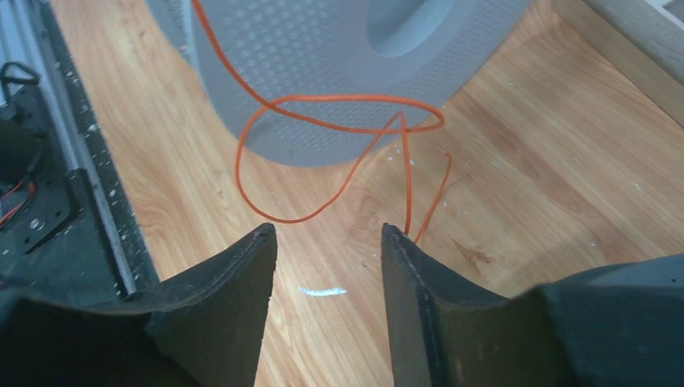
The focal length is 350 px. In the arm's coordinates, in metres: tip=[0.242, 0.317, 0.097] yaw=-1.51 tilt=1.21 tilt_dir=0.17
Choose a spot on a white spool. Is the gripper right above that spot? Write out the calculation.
White spool: at (395, 47)
Going straight down, the gripper lands at: (369, 257)
Error right in the image ≈ 0.036 m
Error up in the image ≈ 0.092 m
Image right, in the arm's axes = (cos(yaw), sin(yaw)) = (cos(-1.51), sin(-1.51)) = (0.061, -0.998)
Image up, in the arm's axes = (-sin(yaw), cos(yaw)) = (0.998, 0.061)
Move = error right * image right + error up * image up = 0.036 * (0.061, -0.998) + 0.092 * (0.998, 0.061) = (0.094, -0.030) m
New position = tip + move = (0.242, 0.317) + (0.094, -0.030) = (0.336, 0.287) m
Distance to move = sqrt(0.094^2 + (-0.030)^2) = 0.099 m
Lined up (within 0.02 m)? 0.099 >= 0.02, so no
